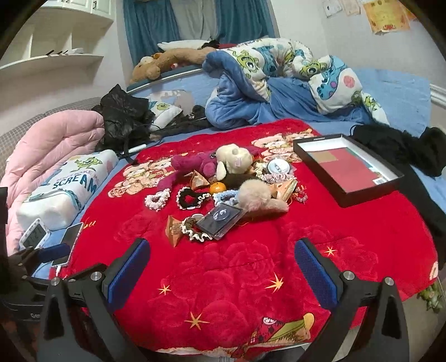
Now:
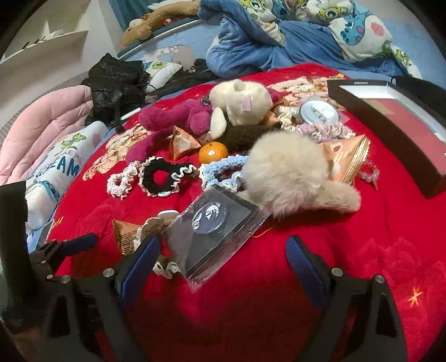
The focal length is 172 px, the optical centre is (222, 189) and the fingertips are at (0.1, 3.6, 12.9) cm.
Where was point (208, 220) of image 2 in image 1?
[221, 215]
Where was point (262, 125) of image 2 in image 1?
[245, 174]
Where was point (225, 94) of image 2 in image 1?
[226, 154]
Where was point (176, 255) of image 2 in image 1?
[206, 230]
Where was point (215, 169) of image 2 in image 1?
[221, 196]
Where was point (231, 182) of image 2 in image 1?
[229, 202]
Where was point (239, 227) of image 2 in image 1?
[234, 217]
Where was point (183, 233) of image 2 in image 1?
[208, 221]
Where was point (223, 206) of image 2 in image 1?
[227, 210]
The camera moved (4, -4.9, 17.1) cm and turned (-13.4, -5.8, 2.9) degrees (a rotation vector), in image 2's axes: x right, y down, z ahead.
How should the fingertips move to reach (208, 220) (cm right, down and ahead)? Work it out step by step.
Match in image 1: (221, 215)
Lens distortion: small
Without the rotation = (221, 215) rotated by (13.4, 5.8, -2.9) degrees = (239, 174)
Disparity in y = 174 - 220 = -46 px
Pixels from centre = 174 - 189 = -15 px
Depth = (focal length × move down - pixels from centre × move ahead) / disparity = (172 × (-4.9) - (-15) × 17.1) / (-46) = (-842.8 - (-256.5)) / (-46) = -586.3 / (-46) = 12.7 cm
Right of the camera = (x - centre x) × depth / focal length = (208 - 222) × 12.7 / 172 = -1.0 cm
Down from the camera = (y - centre y) × depth / focal length = (220 - 189) × 12.7 / 172 = 2.3 cm
Offset = (right, down, depth) - fingertips = (-1.0, 2.3, 12.7) - (0.1, 3.6, 12.9) = (-1.1, -1.3, -0.2) cm
Is that point where the fingertips would close? maybe
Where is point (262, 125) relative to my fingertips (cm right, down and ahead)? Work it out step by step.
Match in image 1: (245, 174)
Lens distortion: small
Without the rotation = (245, 174) rotated by (13.4, 5.8, -2.9) degrees = (263, 129)
Disparity in y = 129 - 125 = 4 px, too small to triangulate
Depth by eye ≈ 20.5 cm
Right of the camera ≈ 5.1 cm
Down from the camera ≈ -8.1 cm
Offset = (right, down, depth) - fingertips = (5.1, -8.1, 20.5) - (0.1, 3.6, 12.9) = (5.0, -11.7, 7.6) cm
Is that point where the fingertips would close? no
